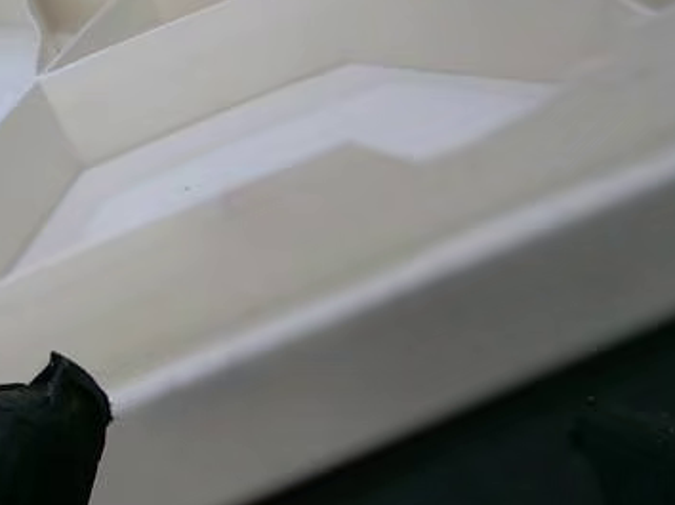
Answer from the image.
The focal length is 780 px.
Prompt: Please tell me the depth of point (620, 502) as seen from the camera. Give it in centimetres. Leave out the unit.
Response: 9.0

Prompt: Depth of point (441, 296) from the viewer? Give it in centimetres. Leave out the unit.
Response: 12.7

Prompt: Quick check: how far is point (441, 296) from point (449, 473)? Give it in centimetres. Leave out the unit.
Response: 3.8

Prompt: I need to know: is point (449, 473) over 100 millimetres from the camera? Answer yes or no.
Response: yes

